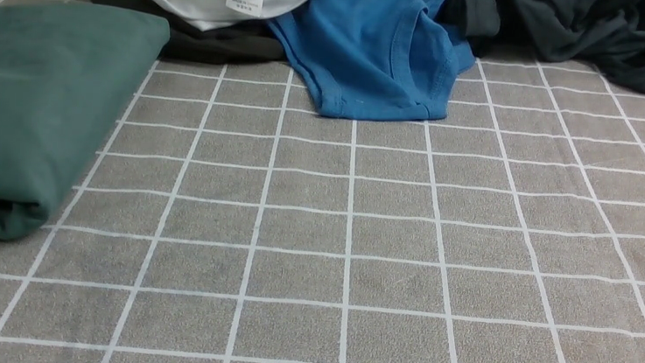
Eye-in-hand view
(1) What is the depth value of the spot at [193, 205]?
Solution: 16.7 inches.
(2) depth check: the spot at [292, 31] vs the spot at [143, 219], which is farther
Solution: The spot at [292, 31].
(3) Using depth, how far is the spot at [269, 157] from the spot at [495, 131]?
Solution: 6.2 inches.
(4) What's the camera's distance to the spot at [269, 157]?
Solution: 18.7 inches.
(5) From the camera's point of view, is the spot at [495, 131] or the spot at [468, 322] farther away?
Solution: The spot at [495, 131].
